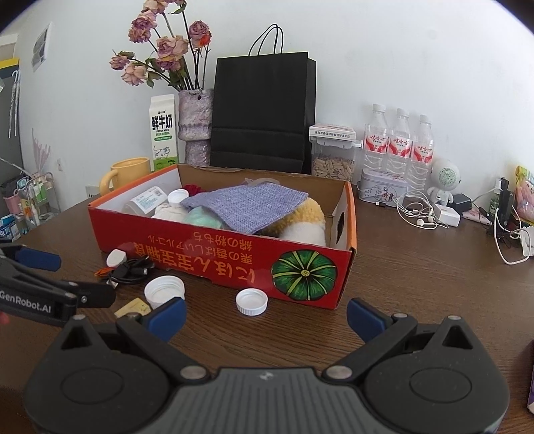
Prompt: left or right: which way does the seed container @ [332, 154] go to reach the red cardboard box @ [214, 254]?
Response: left

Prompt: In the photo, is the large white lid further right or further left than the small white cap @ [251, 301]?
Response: left

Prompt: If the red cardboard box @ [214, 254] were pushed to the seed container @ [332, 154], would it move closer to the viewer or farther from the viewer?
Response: farther

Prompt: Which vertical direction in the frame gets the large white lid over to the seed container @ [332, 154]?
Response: up

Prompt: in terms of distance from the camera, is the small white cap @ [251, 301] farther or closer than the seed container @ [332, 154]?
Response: closer

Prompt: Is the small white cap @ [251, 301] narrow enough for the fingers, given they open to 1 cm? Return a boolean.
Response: false

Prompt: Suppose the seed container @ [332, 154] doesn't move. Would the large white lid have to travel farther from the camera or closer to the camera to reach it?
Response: farther

